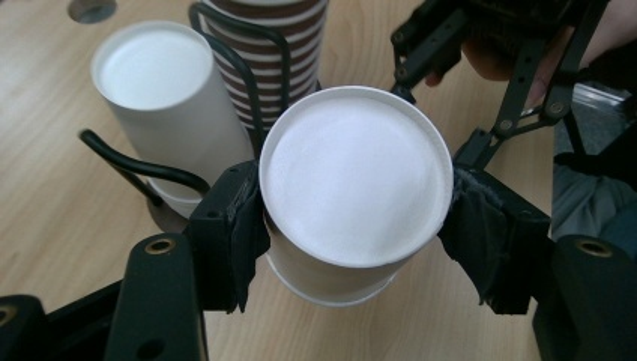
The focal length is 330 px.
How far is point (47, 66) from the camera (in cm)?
32.0
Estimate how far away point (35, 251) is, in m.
0.25
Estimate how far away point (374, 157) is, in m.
0.09
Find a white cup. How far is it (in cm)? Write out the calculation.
Location: (353, 187)
Edge pixels: (278, 122), (410, 255)
Size in pixels = √((410 − 278)² + (255 − 122)²) = 187 px
Real size ≈ 5.1 cm
Depth = focal length × real size / size in pixels = 330 × 5.1 / 187 = 9.0 cm
